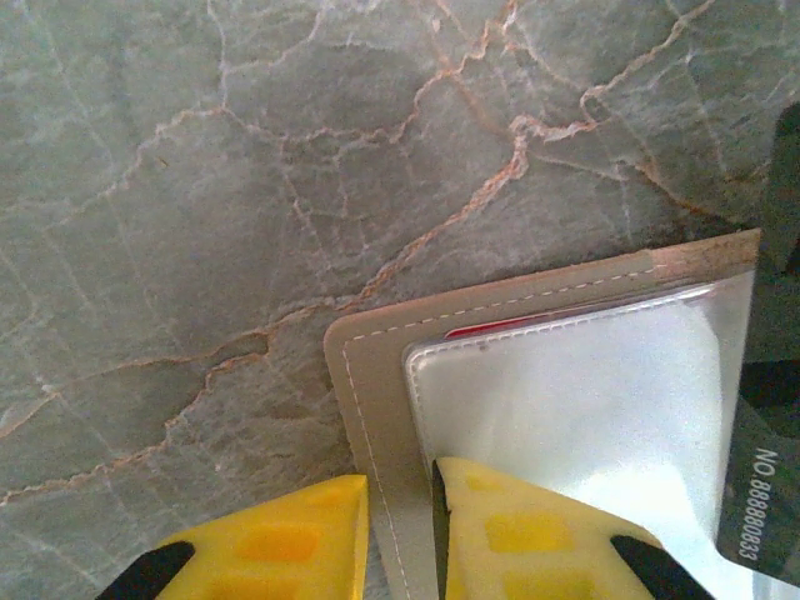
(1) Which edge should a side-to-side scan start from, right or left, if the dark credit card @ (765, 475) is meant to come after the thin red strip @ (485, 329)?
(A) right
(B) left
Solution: (B)
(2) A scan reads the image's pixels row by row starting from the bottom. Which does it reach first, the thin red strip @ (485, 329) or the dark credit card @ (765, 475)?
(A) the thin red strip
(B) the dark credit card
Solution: (B)
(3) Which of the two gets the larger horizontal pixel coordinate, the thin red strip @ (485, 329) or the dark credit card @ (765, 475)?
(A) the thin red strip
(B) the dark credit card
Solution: (B)
